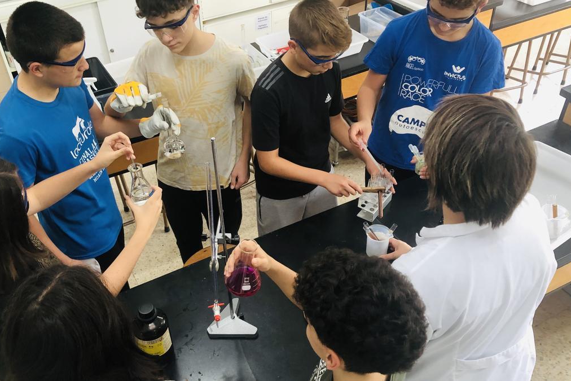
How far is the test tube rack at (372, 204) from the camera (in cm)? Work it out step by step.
Edges: (358, 199), (391, 199)
True size ≈ 13.0 cm
Size in the image = 391 − 358 = 33 px
Focal length ≈ 470 px
Distance from the camera = focal length × true size / size in the image = 470 × 13.0 / 33 = 185.2 cm
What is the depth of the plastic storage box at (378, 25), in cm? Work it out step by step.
Edges: (389, 8), (363, 35)
True size ≈ 25.6 cm
Size in the image = √((389 − 363)² + (35 − 8)²) = 37 px
Distance from the camera = focal length × true size / size in the image = 470 × 25.6 / 37 = 325.2 cm
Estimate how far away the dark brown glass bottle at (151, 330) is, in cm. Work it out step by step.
Edges: (149, 303), (160, 363)
True size ≈ 16.5 cm
Size in the image = √((160 − 149)² + (363 − 303)²) = 61 px
Distance from the camera = focal length × true size / size in the image = 470 × 16.5 / 61 = 127.1 cm
